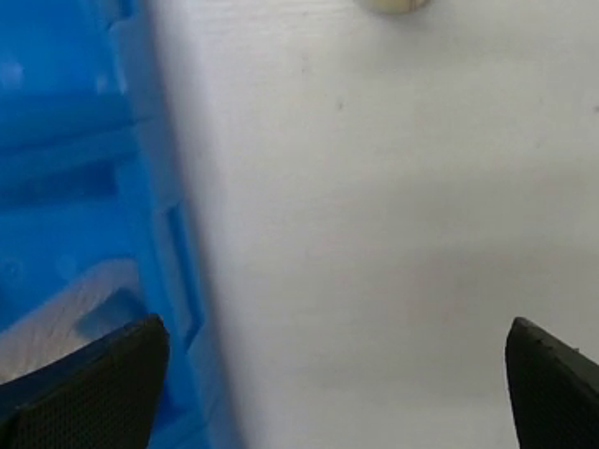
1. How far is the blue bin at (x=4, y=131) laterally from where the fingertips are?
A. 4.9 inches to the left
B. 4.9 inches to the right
A. 4.9 inches to the left
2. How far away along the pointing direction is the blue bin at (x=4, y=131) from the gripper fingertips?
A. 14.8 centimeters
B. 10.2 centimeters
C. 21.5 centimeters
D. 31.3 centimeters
B. 10.2 centimeters
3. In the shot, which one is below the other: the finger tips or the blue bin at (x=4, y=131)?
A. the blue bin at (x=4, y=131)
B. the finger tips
B. the finger tips
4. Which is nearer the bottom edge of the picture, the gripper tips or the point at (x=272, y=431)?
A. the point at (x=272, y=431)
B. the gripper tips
A. the point at (x=272, y=431)
